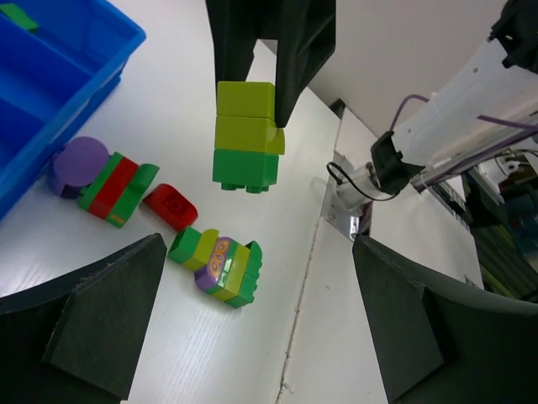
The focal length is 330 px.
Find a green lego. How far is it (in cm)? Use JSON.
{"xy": [239, 98], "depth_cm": 18.5}
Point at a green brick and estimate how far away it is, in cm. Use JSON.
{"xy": [88, 194], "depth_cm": 31.9}
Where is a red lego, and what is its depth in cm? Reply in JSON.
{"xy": [165, 201], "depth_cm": 38.2}
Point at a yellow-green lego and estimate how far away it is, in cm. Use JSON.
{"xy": [241, 134], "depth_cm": 18.7}
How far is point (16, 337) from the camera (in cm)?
6.4
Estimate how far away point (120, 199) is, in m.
0.336
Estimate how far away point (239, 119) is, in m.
0.186
